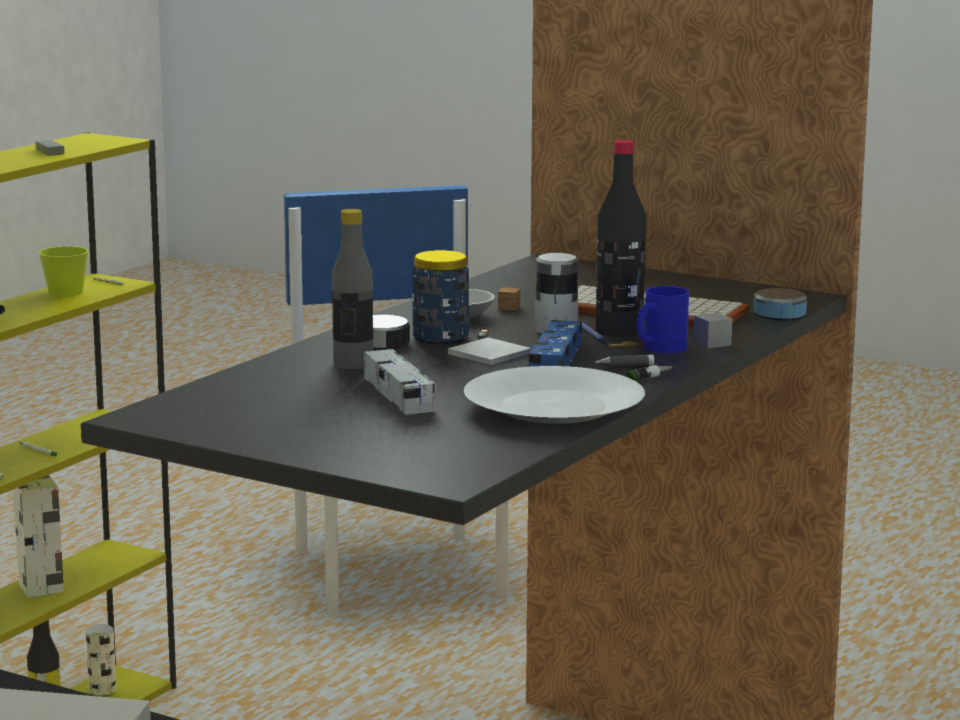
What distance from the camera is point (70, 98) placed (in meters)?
7.205

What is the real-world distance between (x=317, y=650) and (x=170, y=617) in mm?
366

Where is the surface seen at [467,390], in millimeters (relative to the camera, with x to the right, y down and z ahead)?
(-17, 42, 2846)

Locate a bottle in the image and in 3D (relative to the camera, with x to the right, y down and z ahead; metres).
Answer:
(352, 296), at (-0.186, -0.093, 3.003)

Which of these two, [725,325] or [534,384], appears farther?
[725,325]

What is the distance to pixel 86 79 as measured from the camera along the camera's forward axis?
7.264 m

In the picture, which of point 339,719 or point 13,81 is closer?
point 339,719

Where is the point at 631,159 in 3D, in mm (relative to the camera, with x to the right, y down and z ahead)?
(233, -308, 3169)

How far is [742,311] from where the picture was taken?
10.938ft

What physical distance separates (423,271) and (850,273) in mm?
781

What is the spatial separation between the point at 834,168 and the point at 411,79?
12.414 feet

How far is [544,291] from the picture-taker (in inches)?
125.67

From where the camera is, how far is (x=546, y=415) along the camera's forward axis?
2.800m

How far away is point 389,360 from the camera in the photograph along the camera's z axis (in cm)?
292.6

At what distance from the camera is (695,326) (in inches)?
125.03

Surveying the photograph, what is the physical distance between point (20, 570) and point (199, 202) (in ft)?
13.011

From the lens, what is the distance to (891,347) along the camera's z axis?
6.420 meters

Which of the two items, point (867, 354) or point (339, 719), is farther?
point (867, 354)
